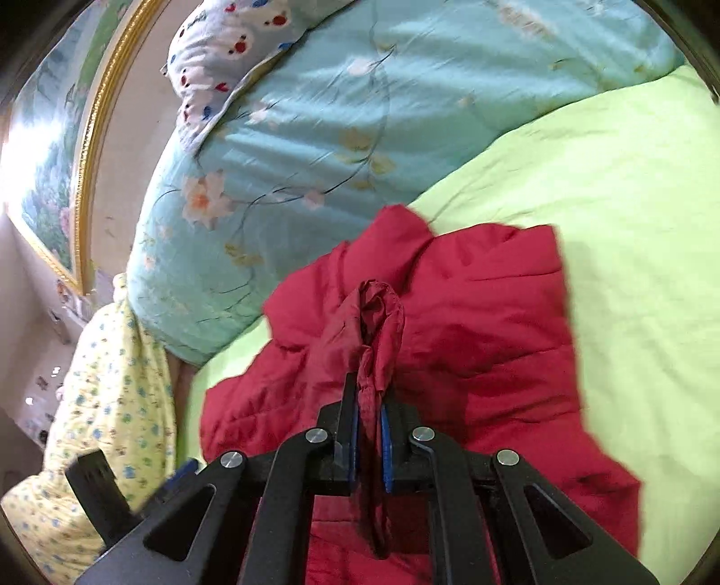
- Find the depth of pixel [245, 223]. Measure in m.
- Maybe 0.385 meters.
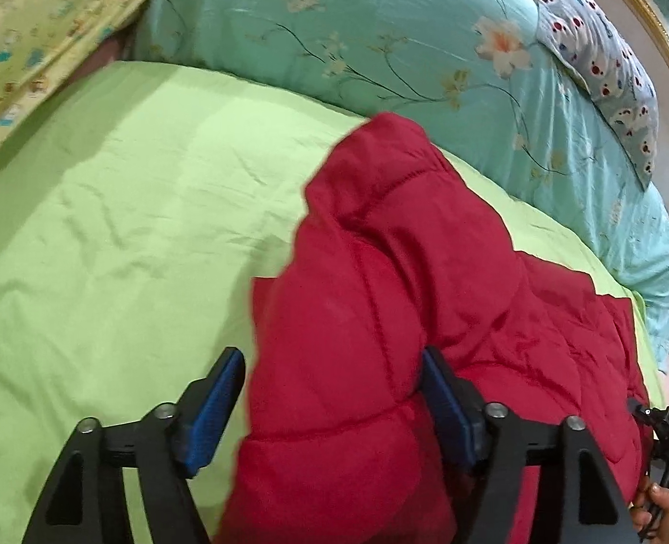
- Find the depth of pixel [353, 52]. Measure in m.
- Maybe 0.342 meters.
